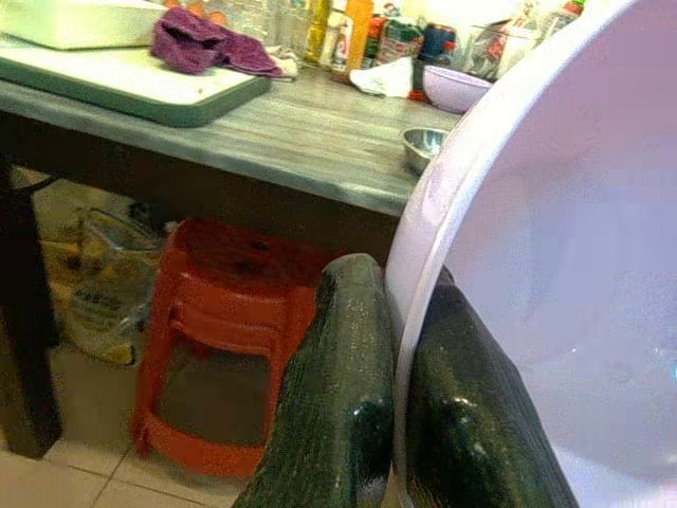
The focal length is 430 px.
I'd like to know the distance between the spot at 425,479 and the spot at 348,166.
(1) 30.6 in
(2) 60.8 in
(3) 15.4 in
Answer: 3
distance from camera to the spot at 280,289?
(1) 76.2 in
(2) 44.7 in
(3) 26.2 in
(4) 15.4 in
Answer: 3
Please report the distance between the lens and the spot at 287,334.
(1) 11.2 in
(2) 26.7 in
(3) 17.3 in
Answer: 2
